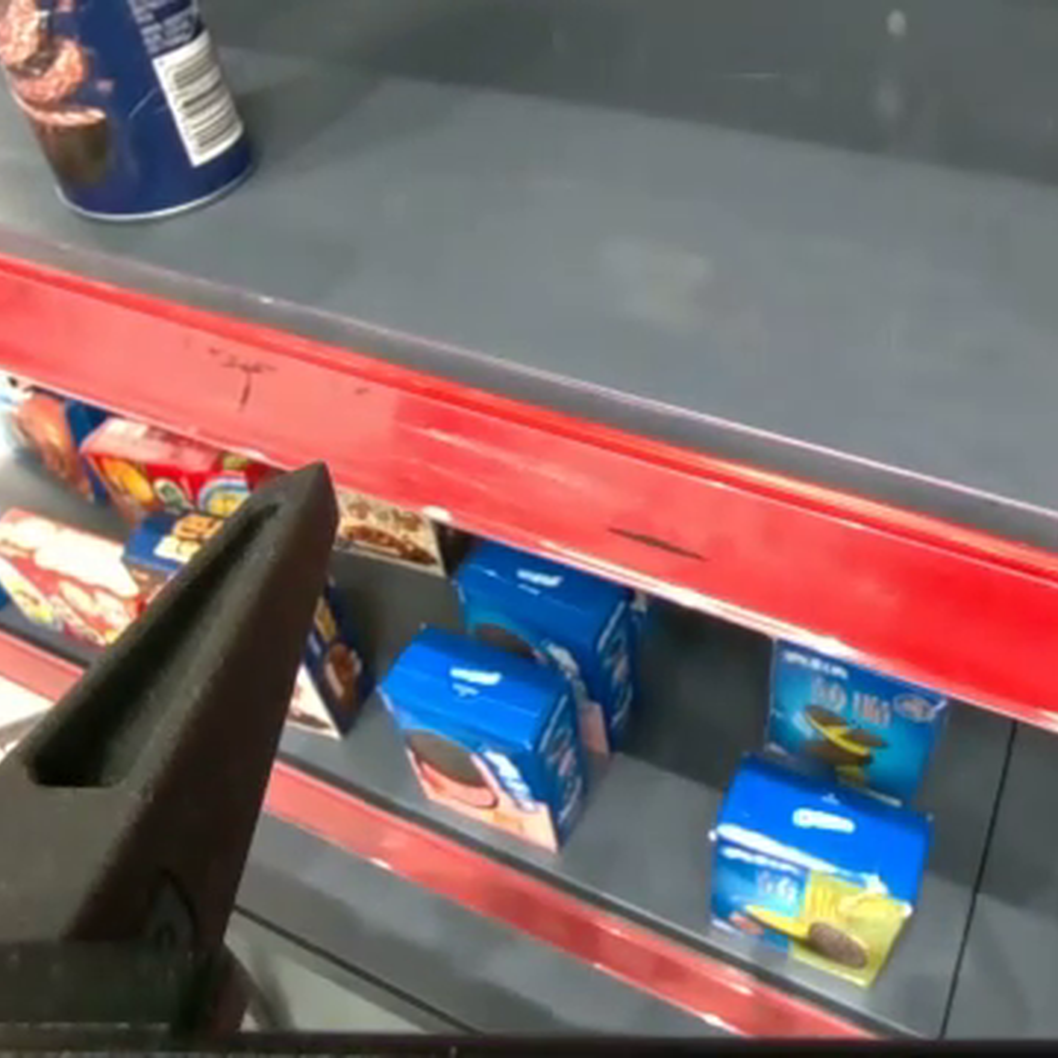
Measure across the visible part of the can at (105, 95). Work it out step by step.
Real size ≈ 6.1 cm
Opposite edges: (33, 126), (217, 48)
Size in the image = √((217 − 33)² + (126 − 48)²) = 200 px
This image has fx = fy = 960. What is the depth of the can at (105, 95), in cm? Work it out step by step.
Depth = focal length × real size / size in the image = 960 × 6.1 / 200 = 29.3 cm
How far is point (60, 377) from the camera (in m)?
0.334
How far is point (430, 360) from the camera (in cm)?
27.4
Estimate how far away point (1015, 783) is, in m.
0.623
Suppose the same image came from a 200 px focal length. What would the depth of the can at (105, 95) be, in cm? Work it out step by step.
Depth = focal length × real size / size in the image = 200 × 6.1 / 200 = 6.1 cm
